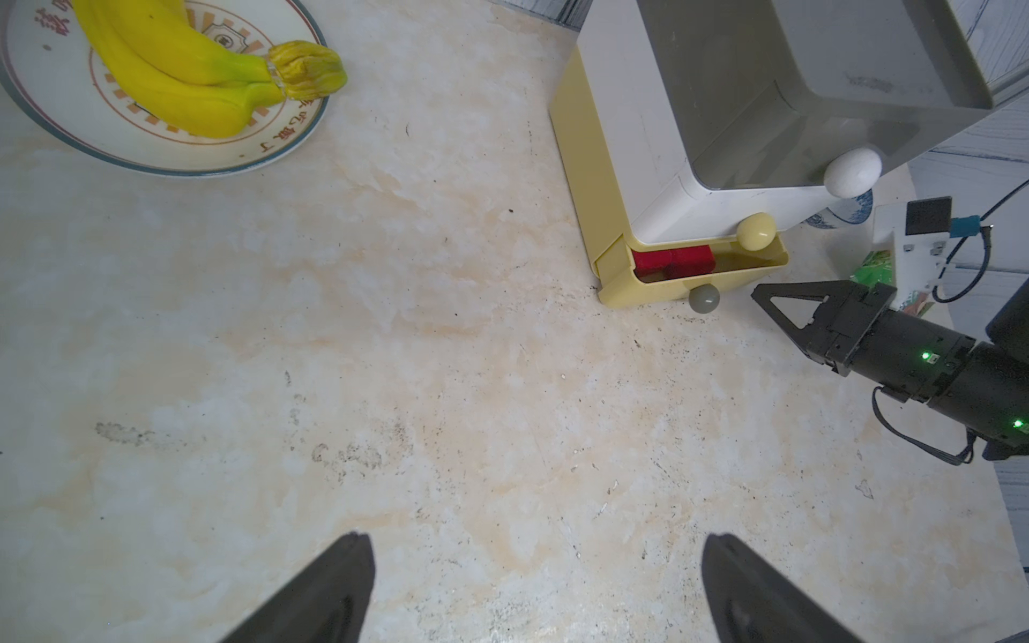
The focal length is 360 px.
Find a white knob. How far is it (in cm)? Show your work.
Location: (855, 168)
Endpoints: (842, 155), (865, 191)
Size in the image = sqrt((865 - 842)**2 + (191 - 155)**2) = 43 px
True size ~ 2.7 cm
Depth = focal length * true size / size in the image = 360 * 2.7 / 43 = 22.6 cm
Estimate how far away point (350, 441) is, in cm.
26.4
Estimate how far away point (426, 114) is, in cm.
34.6
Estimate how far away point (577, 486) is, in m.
0.313
